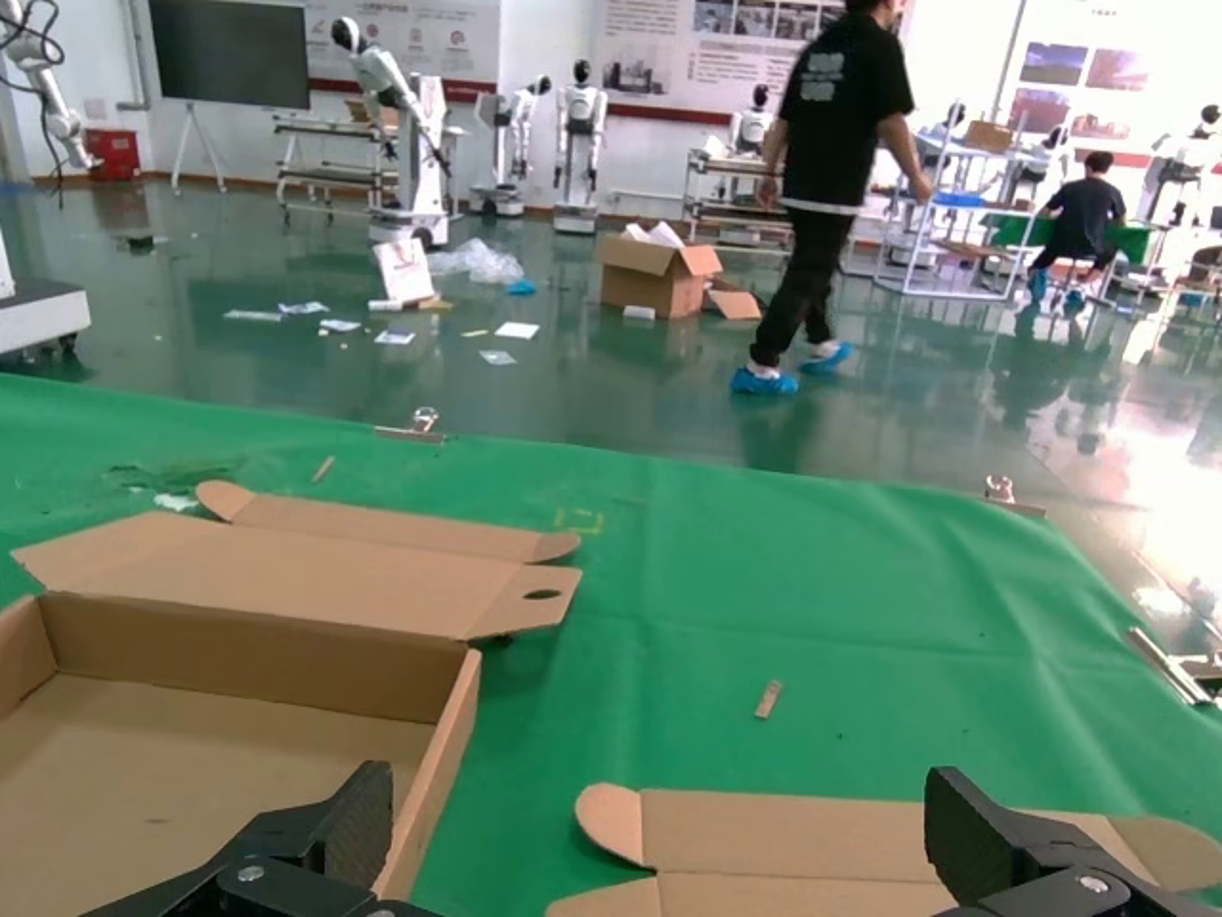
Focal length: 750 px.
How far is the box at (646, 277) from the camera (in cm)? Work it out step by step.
Physical size ≈ 56.4 cm
Edges: (605, 273), (703, 284)
Size in the image = sqrt((703 - 605)^2 + (284 - 273)^2) = 99 px
Distance from the camera = focal length * physical size / size in the image = 750 * 56.4 / 99 = 427.3 cm
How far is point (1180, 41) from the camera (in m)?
4.947
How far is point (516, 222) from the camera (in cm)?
655.0
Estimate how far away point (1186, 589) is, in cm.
216.1
